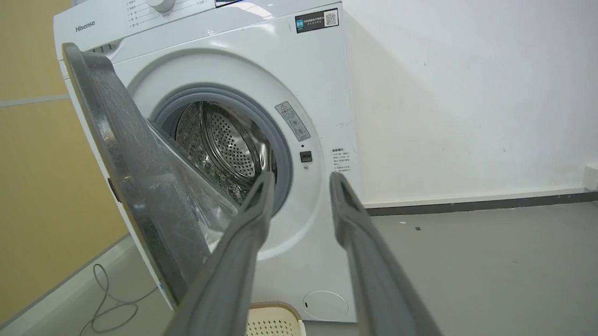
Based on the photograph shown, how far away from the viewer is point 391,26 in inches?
29.01

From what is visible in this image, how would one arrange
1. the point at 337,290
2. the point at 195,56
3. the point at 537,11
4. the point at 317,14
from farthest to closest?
the point at 537,11 > the point at 337,290 > the point at 195,56 > the point at 317,14

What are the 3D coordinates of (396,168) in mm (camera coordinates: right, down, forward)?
(396, 2, 906)

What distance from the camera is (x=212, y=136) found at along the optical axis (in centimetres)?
88.1

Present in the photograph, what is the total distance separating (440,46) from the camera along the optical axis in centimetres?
73.2

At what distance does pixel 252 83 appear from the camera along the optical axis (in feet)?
1.371

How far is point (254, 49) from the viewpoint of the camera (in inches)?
15.04

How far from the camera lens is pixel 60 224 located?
0.865m

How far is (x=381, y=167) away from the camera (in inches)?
36.06

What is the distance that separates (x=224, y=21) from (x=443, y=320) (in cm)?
82.3

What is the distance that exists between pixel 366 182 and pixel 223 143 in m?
0.598

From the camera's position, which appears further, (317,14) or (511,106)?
(511,106)

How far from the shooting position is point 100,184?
1.024 m

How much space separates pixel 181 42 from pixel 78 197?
3.144 feet

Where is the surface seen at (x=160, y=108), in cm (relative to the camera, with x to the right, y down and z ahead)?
(-28.3, -12.4, 47.0)

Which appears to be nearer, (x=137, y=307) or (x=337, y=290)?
(x=337, y=290)

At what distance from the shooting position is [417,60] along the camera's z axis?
0.758 m

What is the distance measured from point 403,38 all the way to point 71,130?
1.340 m

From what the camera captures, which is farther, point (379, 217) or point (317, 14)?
point (379, 217)

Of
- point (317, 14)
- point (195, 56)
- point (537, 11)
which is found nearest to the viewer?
point (317, 14)

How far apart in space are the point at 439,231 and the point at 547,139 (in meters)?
0.504

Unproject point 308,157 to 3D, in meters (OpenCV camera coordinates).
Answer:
(0.022, -0.022, 0.447)

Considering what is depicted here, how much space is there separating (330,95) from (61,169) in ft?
3.695
